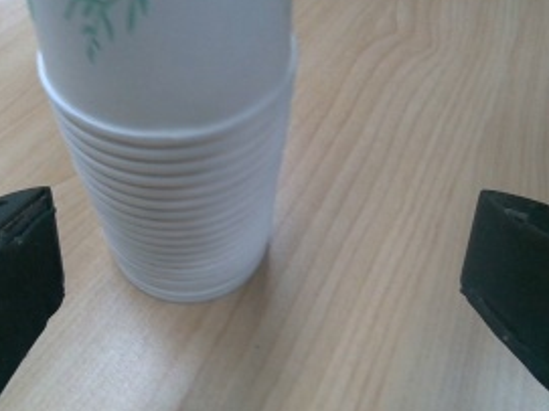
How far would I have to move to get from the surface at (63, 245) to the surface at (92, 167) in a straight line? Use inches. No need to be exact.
3 inches
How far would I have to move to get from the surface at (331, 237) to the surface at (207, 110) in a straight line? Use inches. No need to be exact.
5 inches
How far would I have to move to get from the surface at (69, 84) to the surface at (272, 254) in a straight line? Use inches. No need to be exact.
5 inches
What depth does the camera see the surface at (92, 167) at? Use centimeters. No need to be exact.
12 centimeters
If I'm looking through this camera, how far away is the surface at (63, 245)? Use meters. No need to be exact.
0.19 meters
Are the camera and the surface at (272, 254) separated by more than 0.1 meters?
yes
